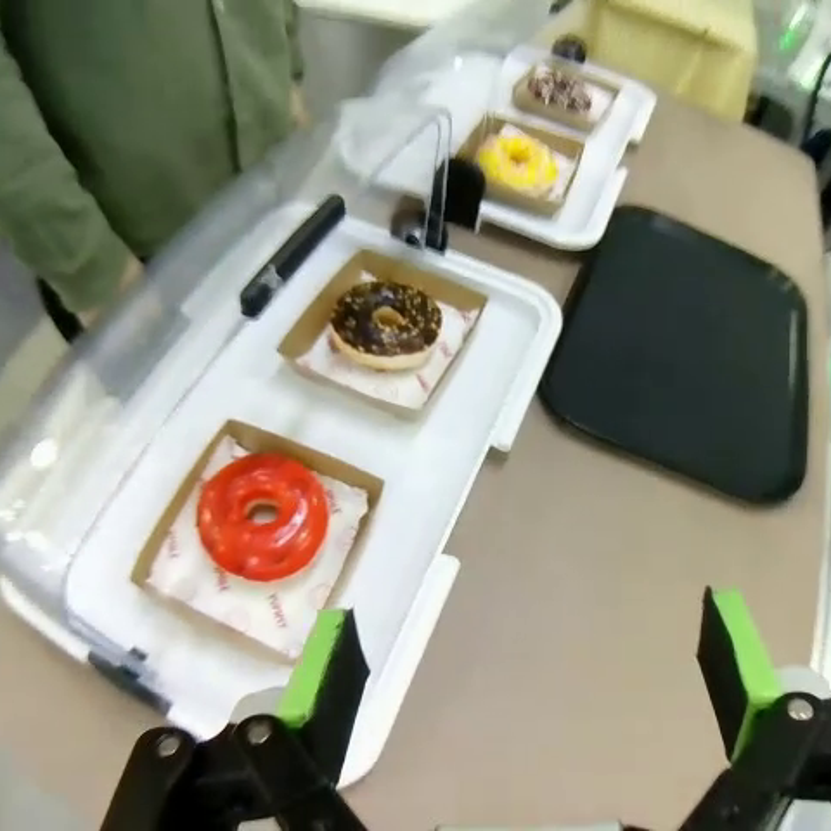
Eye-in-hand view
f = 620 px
Query: Which side of the yellow donut at (x=520, y=163), right or left in the camera view, faces away from the red donut at (x=258, y=549)?
(A) left
(B) right
Result: (B) right
Query: If an ultrasonic sensor beside the lens pinged both, which echo would return first: the yellow donut at (x=520, y=163) or the shallow brown cardboard square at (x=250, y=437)?
(A) the yellow donut
(B) the shallow brown cardboard square
Result: (B) the shallow brown cardboard square
Query: If this camera image were flipped horizontally once, which side of the chocolate donut at (x=385, y=328) would the yellow donut at (x=520, y=163) be on: right or left?
(A) left
(B) right
Result: (A) left
Query: If the photo were flipped upside down, which of the shallow brown cardboard square or the yellow donut at (x=520, y=163) would end up nearer the top edge?
(A) the shallow brown cardboard square
(B) the yellow donut
Result: (A) the shallow brown cardboard square
Query: Seen from the camera, is the motion left or right when the hand shifts sideways from where the red donut at (x=258, y=549) is to where the chocolate donut at (x=385, y=328) is?
(A) right
(B) left
Result: (A) right
